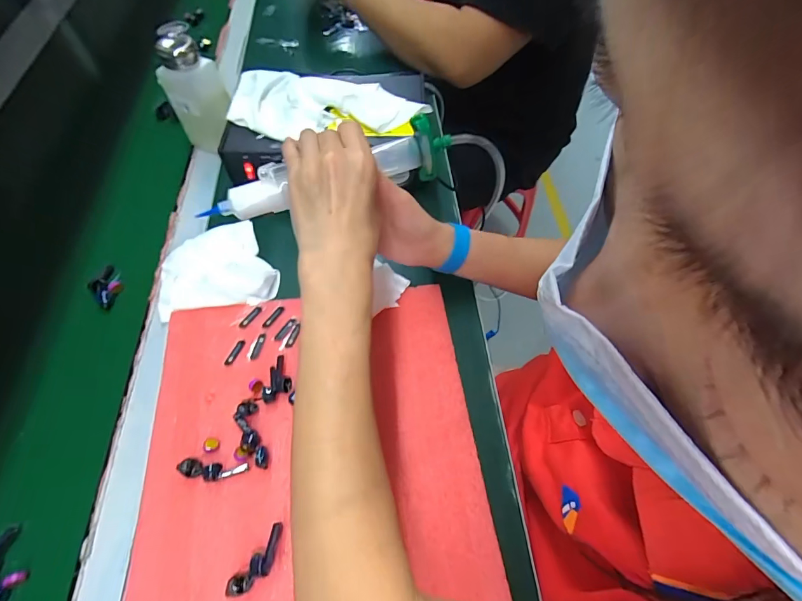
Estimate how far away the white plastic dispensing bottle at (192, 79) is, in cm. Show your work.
Edge pixels: (160, 26), (220, 141)
Actual size ≈ 16.0 cm
Size in pixels = √((220 - 160)² + (141 - 26)²) = 130 px
Focal length ≈ 390 px
Depth = focal length · actual size / size in pixels = 390 · 16.0 / 130 = 48.0 cm
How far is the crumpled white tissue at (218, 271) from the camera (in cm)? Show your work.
Edge pixels: (158, 300), (280, 274)
Actual size ≈ 12.7 cm
Size in pixels = √((280 - 158)² + (300 - 274)²) = 125 px
Depth = focal length · actual size / size in pixels = 390 · 12.7 / 125 = 39.6 cm
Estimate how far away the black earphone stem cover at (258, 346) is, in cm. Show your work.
Edge pixels: (263, 333), (252, 360)
Actual size ≈ 2.7 cm
Size in pixels = √((263 - 252)² + (360 - 333)²) = 29 px
Depth = focal length · actual size / size in pixels = 390 · 2.7 / 29 = 36.3 cm
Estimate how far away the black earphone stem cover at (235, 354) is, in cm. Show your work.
Edge pixels: (243, 340), (226, 365)
Actual size ≈ 2.9 cm
Size in pixels = √((243 - 226)² + (365 - 340)²) = 30 px
Depth = focal length · actual size / size in pixels = 390 · 2.9 / 30 = 37.7 cm
